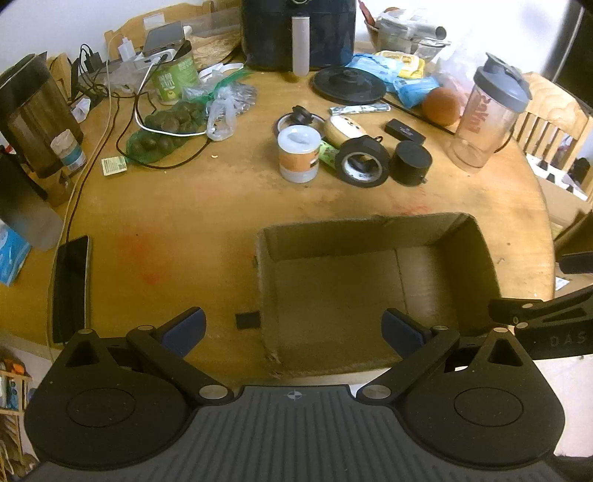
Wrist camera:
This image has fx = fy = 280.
What distance is the spot at (221,98) from the camera at in m? Just the number.
Answer: 0.437
distance from camera to the black puck-shaped cylinder near (410,162) in m? Just the number. If it isn't there, say null.
Answer: 0.339
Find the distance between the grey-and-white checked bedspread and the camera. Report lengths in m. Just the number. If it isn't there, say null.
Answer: null
Tell me the distance between the camera and the empty cardboard box near (463,230). Report lengths in m. Just the number. If it isn't there, say null.
Answer: 0.275
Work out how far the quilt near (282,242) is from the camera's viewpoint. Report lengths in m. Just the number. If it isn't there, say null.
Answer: null
From the camera's point of view, is the round wooden table near (185,207) more than 0.19 m away? Yes or no? If it isn't there, say null.
Answer: Yes
Is a phone in the frame? Yes or no?
Answer: Yes
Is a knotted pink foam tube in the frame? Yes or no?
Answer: No
